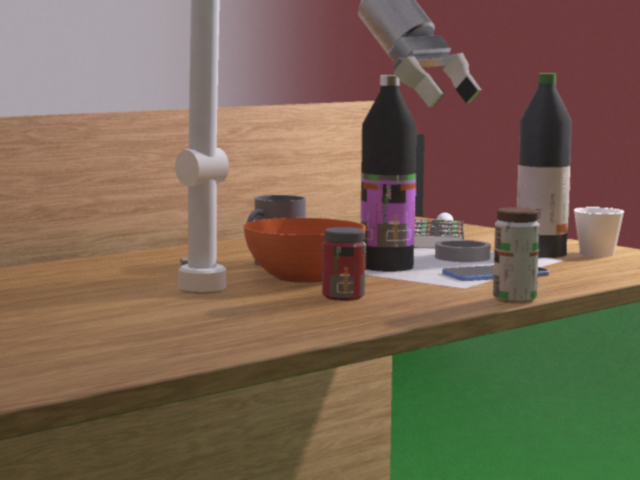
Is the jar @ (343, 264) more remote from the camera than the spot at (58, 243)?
no
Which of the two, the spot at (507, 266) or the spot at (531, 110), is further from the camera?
the spot at (531, 110)
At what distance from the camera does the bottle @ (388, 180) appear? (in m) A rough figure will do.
2.2 m
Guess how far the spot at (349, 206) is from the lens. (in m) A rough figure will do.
2.9 m
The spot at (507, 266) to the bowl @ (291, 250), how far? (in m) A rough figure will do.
0.3 m
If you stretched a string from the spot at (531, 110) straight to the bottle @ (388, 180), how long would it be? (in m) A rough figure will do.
0.3 m
